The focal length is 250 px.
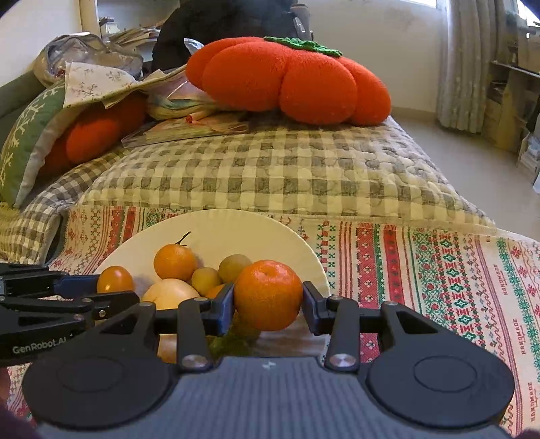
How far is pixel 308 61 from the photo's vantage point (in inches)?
11.47

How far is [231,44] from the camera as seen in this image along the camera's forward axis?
331mm

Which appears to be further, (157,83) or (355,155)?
(157,83)

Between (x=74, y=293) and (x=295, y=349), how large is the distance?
0.174m

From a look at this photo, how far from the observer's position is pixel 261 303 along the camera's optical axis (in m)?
0.118

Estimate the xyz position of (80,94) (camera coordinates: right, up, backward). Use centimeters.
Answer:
(-37.4, 27.0, -34.1)

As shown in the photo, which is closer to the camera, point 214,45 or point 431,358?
point 431,358

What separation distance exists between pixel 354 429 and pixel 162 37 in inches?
47.45

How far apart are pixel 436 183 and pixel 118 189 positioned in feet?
1.333

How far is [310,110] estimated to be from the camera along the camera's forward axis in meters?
0.314

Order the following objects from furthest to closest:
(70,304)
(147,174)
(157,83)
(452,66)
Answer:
(452,66) → (157,83) → (147,174) → (70,304)

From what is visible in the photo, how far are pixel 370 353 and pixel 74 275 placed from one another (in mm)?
241

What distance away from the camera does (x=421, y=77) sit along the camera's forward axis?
146.8cm

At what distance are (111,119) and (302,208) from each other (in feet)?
1.494

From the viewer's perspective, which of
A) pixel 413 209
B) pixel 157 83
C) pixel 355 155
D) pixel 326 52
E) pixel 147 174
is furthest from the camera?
pixel 157 83

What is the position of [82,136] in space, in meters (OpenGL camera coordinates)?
(-0.384, 0.192, -0.390)

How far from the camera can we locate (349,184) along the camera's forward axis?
9.93 inches

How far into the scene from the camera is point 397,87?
160.2cm

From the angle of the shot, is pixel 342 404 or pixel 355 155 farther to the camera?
pixel 355 155

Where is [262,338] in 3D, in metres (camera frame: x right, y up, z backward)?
(-0.004, -0.074, -0.160)

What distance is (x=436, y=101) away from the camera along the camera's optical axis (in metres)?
1.535

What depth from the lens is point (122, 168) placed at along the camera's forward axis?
12.74 inches

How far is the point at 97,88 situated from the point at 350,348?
57.8 cm
